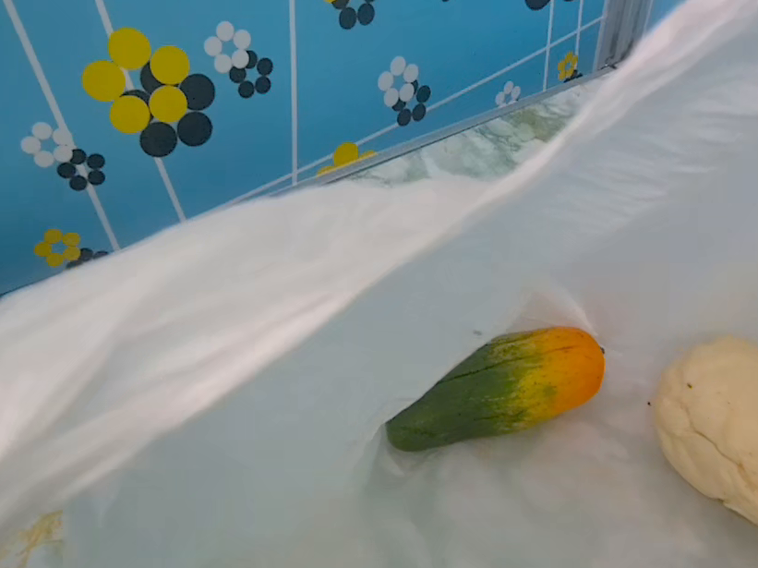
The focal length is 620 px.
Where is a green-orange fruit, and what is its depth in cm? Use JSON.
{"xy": [535, 373], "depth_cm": 33.2}
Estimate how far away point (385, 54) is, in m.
0.58
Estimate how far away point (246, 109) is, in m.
0.52
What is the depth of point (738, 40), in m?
0.09
